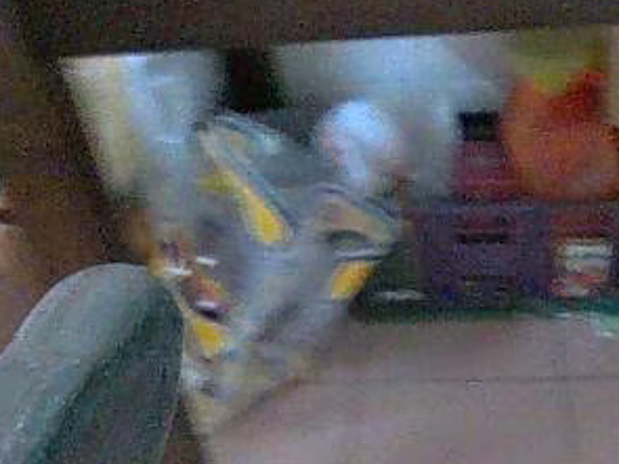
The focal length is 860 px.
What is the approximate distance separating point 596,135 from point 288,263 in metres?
0.428

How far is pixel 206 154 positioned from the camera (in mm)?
1036

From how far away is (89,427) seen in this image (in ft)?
0.243

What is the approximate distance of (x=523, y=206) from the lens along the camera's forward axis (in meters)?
1.106

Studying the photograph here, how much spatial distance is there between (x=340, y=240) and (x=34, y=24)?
0.527 m

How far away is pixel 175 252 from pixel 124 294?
103.1cm

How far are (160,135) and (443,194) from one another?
0.372m

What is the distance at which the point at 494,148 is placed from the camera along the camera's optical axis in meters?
1.132

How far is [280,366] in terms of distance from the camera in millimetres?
1107

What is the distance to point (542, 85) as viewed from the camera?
3.512 feet

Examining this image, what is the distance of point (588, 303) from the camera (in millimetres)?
1180

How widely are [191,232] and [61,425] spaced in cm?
102.1

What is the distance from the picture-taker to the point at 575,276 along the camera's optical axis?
1168 millimetres

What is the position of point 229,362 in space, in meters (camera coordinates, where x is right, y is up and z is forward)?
(-0.094, -0.159, 1.054)

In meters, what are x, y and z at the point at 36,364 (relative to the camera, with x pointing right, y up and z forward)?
(-0.023, -0.012, 0.077)

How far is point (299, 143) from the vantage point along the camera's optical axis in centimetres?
111.3

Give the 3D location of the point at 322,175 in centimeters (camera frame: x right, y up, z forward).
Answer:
(1.9, 7.0, 108.8)

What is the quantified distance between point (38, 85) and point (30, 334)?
0.540m
